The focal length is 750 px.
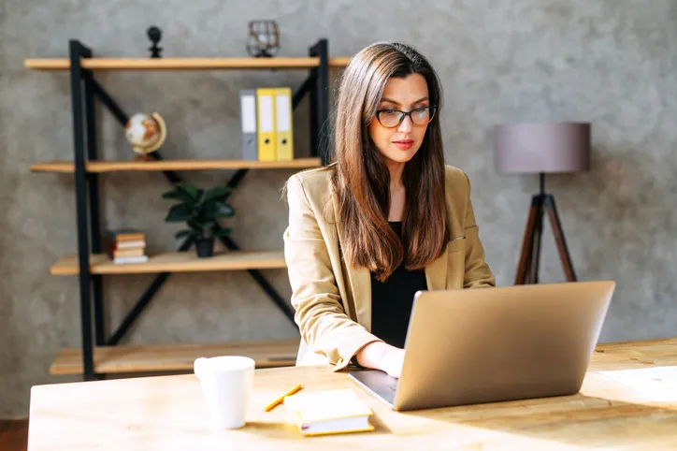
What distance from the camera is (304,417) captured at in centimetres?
112

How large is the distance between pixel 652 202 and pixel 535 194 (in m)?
0.65

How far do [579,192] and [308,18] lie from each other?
163cm

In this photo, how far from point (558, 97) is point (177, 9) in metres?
1.92

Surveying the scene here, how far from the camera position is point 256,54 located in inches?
132

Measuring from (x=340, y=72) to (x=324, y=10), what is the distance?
0.99 ft

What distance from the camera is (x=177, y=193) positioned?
129 inches

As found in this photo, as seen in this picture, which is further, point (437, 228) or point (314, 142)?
point (314, 142)

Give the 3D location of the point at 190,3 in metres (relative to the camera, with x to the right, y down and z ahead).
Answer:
(-0.69, -1.04, 3.51)

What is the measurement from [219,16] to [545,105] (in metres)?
1.67

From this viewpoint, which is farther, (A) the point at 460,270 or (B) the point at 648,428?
(A) the point at 460,270

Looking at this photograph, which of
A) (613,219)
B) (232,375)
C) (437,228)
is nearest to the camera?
(232,375)

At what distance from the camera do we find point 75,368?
320 cm

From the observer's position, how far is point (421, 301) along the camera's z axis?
109 cm

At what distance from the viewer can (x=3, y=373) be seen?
3562 mm

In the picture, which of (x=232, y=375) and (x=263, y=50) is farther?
(x=263, y=50)

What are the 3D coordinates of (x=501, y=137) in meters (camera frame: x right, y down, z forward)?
(0.75, -0.41, 3.46)

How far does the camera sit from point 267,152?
327 cm

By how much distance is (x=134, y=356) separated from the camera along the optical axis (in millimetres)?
3275

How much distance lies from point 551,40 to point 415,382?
2.99 metres

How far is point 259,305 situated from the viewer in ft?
12.1

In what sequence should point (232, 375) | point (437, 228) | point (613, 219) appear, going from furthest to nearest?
point (613, 219)
point (437, 228)
point (232, 375)

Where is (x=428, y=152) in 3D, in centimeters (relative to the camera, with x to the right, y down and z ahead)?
(22, -18, 186)
